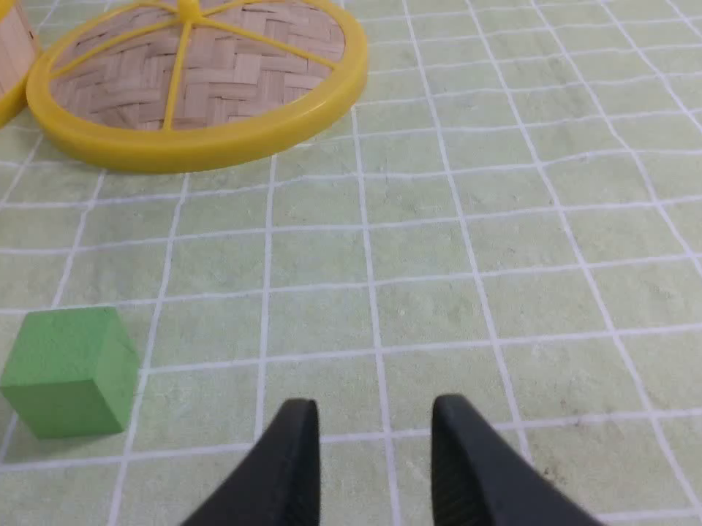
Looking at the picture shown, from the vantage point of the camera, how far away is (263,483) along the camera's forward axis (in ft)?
0.279

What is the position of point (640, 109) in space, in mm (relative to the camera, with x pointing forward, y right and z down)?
(384, 165, -88)

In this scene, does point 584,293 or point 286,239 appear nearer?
point 584,293

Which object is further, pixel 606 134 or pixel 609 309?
pixel 606 134

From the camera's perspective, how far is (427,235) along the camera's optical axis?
1.060 ft

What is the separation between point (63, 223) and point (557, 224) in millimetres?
255

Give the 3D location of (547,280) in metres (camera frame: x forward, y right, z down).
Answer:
(0.293, 0.086, 0.008)

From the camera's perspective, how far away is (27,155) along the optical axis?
0.410m

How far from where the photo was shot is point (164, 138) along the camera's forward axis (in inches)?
14.84

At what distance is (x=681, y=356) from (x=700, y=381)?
0.040ft

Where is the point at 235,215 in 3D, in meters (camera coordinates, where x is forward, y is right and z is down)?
(0.348, -0.061, -0.025)

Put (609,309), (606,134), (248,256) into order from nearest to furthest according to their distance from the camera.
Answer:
1. (609,309)
2. (248,256)
3. (606,134)

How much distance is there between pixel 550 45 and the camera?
45.0 cm

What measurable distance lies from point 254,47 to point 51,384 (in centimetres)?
26.4

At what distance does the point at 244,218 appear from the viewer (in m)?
0.347

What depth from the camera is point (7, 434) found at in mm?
260

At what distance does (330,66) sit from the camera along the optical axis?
16.50 inches

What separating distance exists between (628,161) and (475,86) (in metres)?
0.113

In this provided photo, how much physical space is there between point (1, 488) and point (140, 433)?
0.052 m

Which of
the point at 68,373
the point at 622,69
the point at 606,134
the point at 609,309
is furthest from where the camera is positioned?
the point at 622,69

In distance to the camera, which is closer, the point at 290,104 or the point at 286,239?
the point at 286,239

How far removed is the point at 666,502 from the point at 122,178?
315mm

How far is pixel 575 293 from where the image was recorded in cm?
28.6
